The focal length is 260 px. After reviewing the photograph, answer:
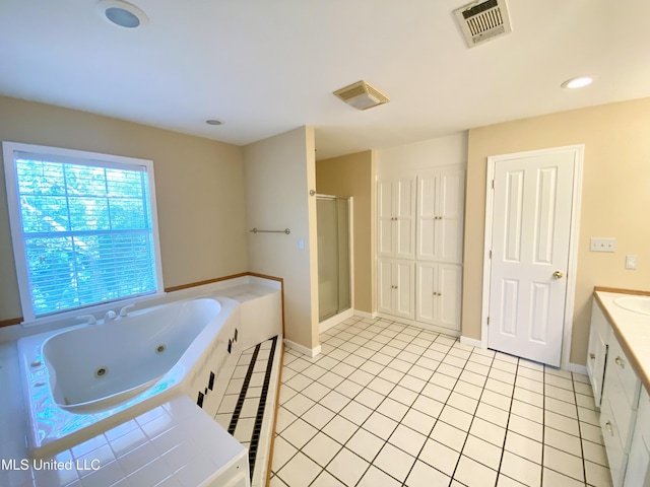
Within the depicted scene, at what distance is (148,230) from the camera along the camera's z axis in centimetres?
246

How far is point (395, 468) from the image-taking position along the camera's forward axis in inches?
56.9

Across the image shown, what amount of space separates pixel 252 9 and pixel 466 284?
2.84 m

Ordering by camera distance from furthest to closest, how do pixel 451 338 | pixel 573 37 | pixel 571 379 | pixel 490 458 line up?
pixel 451 338 > pixel 571 379 > pixel 490 458 > pixel 573 37

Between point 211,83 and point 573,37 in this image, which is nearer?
point 573,37

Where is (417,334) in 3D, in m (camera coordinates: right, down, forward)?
(1.11, 1.09, 3.10)

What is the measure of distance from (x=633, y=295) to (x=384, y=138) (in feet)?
8.15

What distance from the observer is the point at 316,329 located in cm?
270

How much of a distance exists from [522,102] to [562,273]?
4.80ft

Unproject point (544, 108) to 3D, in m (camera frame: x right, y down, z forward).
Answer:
(1.77, -1.09, 2.10)

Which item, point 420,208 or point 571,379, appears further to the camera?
point 420,208

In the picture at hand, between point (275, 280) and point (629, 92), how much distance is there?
130 inches

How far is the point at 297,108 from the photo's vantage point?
6.72ft

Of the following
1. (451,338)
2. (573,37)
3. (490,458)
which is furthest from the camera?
(451,338)

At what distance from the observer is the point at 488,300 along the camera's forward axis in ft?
8.65

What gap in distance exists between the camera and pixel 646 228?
196 cm

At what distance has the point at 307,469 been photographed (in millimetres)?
1444

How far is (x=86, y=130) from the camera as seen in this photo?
2088 millimetres

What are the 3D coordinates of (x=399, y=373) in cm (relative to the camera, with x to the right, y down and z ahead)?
(66, 116, 231)

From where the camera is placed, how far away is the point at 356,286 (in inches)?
147

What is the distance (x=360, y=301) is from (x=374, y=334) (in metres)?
0.66

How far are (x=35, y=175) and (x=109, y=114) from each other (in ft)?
2.30

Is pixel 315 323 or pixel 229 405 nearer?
pixel 229 405
